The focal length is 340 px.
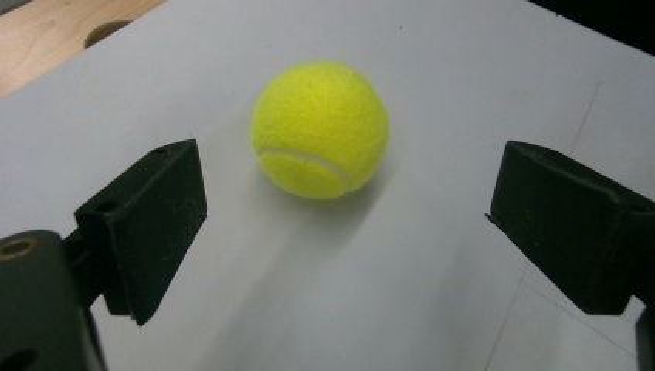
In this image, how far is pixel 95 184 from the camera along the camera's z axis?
177 mm

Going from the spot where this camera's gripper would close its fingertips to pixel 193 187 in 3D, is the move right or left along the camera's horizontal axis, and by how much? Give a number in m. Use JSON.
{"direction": "left", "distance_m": 0.041}

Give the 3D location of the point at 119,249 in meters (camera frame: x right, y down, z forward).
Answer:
(-0.040, 0.012, 0.065)

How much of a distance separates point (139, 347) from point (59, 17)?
26.9 cm

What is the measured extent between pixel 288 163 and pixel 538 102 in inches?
7.98

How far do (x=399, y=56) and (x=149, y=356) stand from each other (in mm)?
240

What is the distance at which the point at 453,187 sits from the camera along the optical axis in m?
0.200

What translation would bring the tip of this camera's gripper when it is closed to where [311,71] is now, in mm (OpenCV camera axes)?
(-12, -44, 36)

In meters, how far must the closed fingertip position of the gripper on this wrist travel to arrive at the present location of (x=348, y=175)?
0.040

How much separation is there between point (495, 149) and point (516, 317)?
10.4 cm

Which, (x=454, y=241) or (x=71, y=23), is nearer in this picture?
(x=454, y=241)

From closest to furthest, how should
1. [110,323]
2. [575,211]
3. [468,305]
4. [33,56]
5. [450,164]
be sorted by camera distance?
[575,211] → [110,323] → [468,305] → [450,164] → [33,56]

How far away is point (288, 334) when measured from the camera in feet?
0.501

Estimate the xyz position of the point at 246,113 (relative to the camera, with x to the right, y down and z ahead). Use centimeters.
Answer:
(-5.1, -4.5, 21.0)

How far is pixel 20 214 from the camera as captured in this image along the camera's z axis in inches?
6.53

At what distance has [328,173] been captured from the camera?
144 mm

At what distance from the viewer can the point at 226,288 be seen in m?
0.160

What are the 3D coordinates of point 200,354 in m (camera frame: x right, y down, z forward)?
(-0.056, 0.074, 0.145)

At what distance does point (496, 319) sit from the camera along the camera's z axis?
16.6cm

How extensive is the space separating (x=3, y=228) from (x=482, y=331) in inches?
9.38

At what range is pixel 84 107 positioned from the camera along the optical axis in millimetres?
200

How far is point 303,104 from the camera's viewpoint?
137mm

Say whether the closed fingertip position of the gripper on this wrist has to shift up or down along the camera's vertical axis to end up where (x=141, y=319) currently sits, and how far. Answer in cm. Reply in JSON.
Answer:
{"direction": "down", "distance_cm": 3.3}

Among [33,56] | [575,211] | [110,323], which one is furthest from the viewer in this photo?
[33,56]

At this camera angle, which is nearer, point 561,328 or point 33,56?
point 561,328

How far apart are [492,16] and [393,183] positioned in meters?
0.200

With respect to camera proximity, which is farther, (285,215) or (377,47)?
(377,47)
